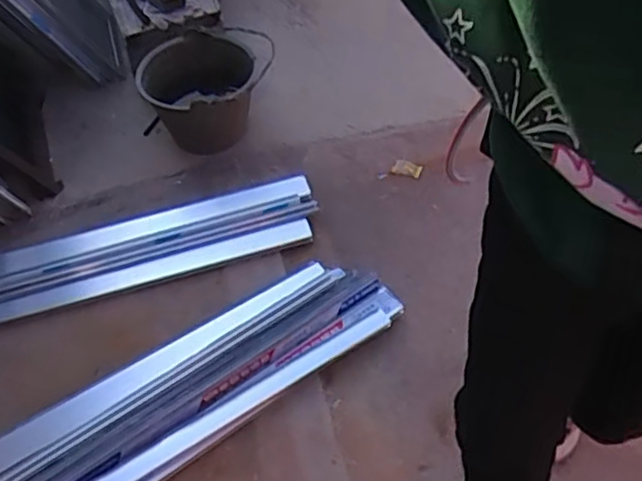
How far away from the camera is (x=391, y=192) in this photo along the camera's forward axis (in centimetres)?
162.3

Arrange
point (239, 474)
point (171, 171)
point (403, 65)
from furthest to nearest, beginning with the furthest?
1. point (403, 65)
2. point (171, 171)
3. point (239, 474)

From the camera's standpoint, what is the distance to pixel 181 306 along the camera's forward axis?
1463 millimetres

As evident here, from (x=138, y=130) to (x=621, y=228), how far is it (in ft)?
4.978

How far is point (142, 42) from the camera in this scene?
1.651 metres

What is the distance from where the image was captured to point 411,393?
1.308m

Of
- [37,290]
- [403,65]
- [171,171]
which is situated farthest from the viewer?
[403,65]

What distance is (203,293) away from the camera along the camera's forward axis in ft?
4.851

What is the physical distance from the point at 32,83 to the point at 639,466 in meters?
1.754

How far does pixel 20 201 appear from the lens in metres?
1.581

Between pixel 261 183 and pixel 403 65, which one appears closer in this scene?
pixel 261 183

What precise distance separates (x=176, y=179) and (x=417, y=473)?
0.915 metres

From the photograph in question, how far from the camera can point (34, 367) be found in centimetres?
134.7

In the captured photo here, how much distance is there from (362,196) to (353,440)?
0.615 meters

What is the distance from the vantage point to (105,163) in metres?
1.721

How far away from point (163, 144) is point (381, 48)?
2.273 ft

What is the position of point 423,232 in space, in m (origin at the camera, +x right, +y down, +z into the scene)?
(0.236, -0.019, 1.514)

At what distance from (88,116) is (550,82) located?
69.84 inches

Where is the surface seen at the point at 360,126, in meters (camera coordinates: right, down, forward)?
(0.106, -0.310, 1.772)

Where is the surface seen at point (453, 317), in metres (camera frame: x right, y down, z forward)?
(0.276, 0.162, 1.375)

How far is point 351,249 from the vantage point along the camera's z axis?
1.502 metres

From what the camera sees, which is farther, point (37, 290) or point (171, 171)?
point (171, 171)

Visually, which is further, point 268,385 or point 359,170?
point 359,170
